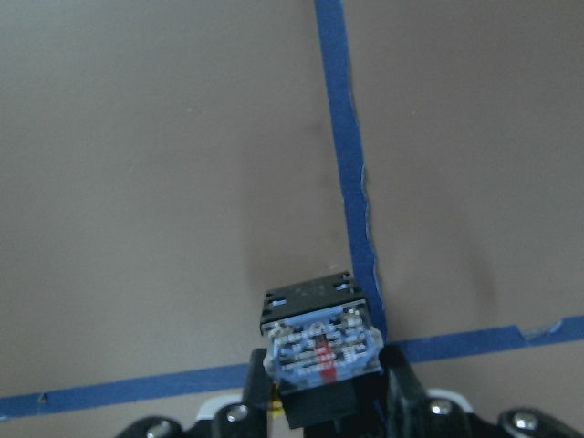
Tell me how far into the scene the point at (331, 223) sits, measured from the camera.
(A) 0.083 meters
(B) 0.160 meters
B
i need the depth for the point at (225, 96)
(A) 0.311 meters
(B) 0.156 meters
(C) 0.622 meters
B
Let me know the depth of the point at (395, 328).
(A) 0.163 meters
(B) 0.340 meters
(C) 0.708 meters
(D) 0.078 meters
A
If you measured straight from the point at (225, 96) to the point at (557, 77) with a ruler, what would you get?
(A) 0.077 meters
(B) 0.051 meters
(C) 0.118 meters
C
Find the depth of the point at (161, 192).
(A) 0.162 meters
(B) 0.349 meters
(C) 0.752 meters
A
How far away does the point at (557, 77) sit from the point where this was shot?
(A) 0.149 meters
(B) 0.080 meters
A
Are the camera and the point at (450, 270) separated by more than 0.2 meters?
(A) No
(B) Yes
A
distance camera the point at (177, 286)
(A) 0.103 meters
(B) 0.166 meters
B
